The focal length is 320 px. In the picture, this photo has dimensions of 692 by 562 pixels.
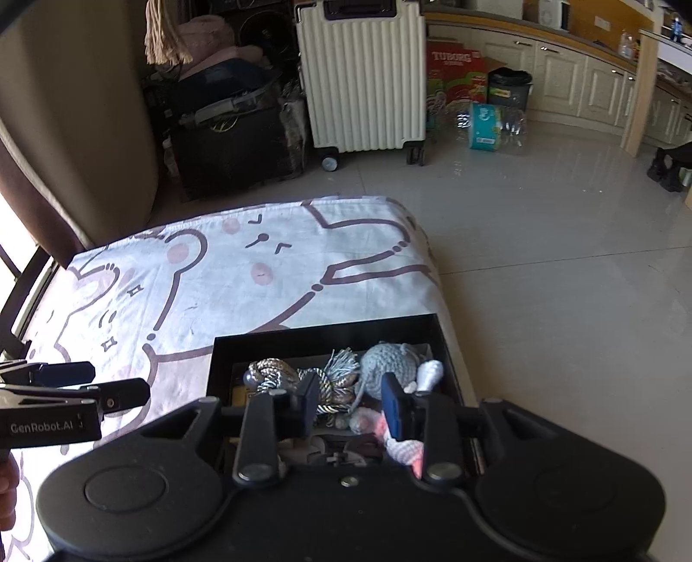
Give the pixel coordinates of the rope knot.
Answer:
(277, 374)

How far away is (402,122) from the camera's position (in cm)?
83.3

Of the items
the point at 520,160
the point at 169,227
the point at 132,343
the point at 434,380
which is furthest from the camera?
the point at 520,160

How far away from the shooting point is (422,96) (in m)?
0.765

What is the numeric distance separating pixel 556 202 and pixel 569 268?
29.6cm

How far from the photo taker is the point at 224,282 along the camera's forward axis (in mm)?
412

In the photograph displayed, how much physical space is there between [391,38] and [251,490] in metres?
0.940

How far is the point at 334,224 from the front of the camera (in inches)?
18.54

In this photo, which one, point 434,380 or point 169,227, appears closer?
point 434,380

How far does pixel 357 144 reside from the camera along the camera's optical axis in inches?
35.27

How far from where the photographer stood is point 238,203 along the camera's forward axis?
2.847 ft

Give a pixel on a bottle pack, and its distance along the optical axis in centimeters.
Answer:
(487, 126), 88.6 centimeters

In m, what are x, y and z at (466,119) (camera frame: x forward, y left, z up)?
(0.933, -0.391, 0.623)

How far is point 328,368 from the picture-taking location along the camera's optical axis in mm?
275

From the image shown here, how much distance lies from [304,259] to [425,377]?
24.6 cm

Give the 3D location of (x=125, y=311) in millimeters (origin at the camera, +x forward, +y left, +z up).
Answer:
(394, 339, -17)

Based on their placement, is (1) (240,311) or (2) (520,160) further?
(2) (520,160)

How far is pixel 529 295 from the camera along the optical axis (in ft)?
1.885

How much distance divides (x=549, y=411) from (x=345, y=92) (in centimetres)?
89.8

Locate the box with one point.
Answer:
[329, 335]
